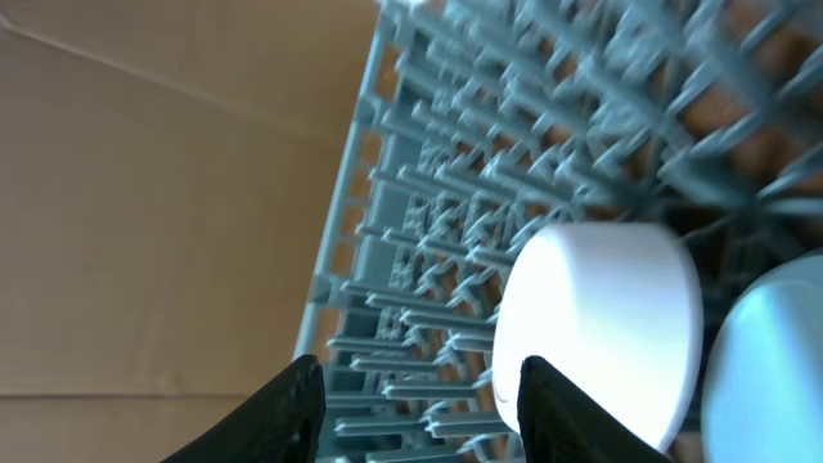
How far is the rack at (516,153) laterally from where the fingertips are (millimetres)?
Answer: right by 85 millimetres
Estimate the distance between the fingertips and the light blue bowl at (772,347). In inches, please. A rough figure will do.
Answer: ~5 inches
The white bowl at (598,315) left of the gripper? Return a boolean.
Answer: false
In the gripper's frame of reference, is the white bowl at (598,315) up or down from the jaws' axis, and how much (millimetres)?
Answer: down by 25 millimetres
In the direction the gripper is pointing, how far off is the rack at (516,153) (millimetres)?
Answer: ~273 millimetres
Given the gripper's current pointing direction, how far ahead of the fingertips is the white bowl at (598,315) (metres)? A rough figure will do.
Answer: ~0.06 metres
